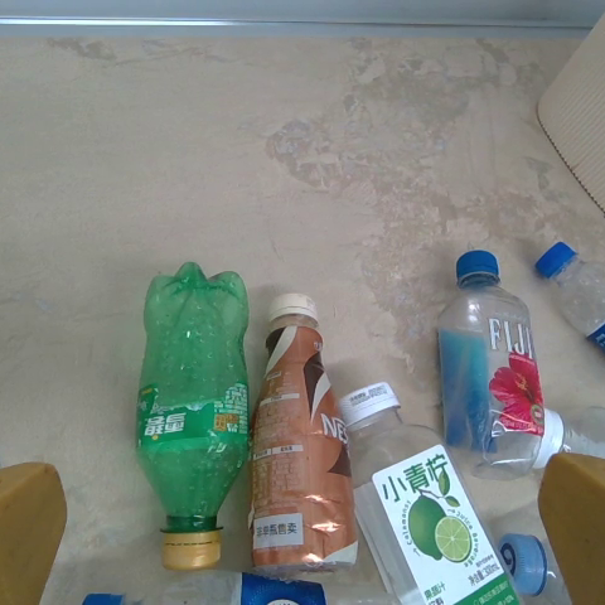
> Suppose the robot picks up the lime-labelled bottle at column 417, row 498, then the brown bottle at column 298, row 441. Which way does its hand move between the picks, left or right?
left
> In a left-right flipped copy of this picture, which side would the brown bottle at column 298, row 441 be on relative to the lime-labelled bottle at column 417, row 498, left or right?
right
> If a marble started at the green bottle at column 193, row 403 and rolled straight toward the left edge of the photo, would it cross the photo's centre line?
no
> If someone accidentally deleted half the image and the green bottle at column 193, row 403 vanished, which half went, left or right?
left
